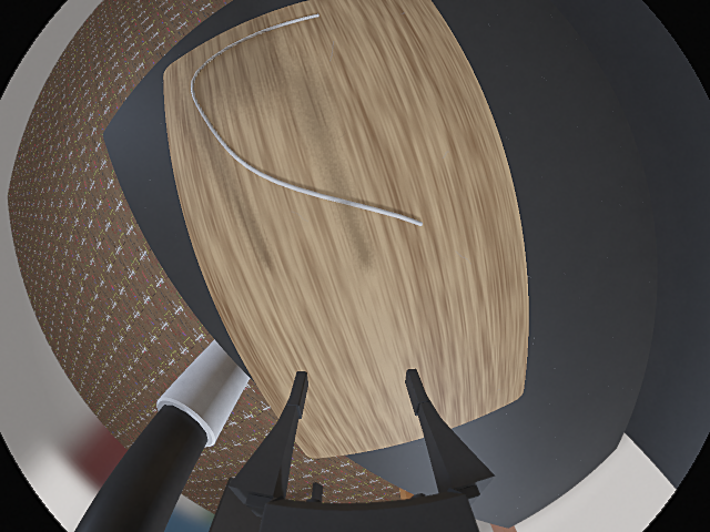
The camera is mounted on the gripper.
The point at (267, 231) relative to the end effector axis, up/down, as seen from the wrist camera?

Up: 92 mm

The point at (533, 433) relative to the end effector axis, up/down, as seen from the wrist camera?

Down: 210 mm

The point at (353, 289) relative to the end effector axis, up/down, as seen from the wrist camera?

Up: 45 mm

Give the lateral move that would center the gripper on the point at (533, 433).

Right: 282 mm

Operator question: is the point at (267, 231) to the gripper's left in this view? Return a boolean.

True

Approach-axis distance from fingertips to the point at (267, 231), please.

About 52 mm

